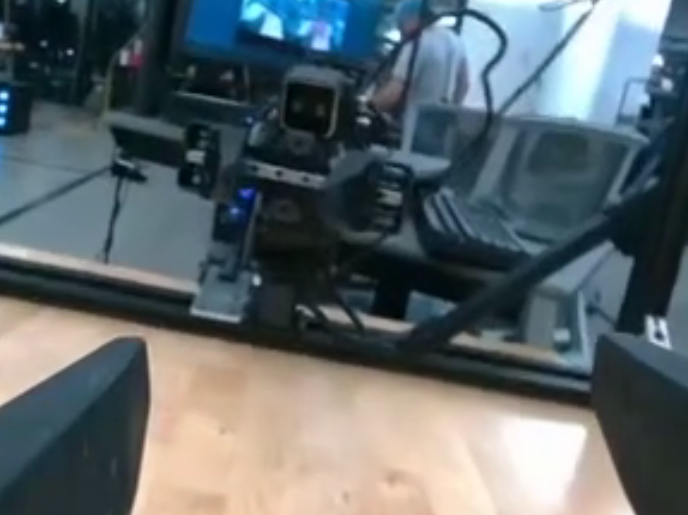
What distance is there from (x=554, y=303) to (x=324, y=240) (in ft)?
1.116

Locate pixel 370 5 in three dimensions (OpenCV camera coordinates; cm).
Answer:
(5.7, -56.2, 171.7)

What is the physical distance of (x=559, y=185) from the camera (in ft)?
6.011

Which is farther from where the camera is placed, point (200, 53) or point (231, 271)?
point (200, 53)

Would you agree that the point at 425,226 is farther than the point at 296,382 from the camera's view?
Yes

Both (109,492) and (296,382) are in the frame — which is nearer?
(109,492)

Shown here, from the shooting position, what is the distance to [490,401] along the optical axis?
0.767 meters

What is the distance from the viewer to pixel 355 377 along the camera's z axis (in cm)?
75.2

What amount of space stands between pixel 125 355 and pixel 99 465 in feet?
0.051

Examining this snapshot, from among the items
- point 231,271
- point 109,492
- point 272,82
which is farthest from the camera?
point 272,82

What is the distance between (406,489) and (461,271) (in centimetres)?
51.7

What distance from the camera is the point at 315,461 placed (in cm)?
56.8

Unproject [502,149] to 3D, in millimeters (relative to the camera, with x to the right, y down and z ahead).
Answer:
(357, -247, 1786)

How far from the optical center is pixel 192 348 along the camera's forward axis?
28.60 inches

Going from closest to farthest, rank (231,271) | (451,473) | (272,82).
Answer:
(451,473), (231,271), (272,82)

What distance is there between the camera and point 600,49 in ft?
15.913

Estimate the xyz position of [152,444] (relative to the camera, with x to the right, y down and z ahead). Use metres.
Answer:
(-0.134, 0.130, 0.538)

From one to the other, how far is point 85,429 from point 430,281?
1.002m

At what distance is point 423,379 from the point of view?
2.572 ft

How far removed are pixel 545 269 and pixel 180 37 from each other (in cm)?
68.9

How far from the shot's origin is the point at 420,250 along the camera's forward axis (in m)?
1.065

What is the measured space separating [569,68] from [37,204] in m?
3.382

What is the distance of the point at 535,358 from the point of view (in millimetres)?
863
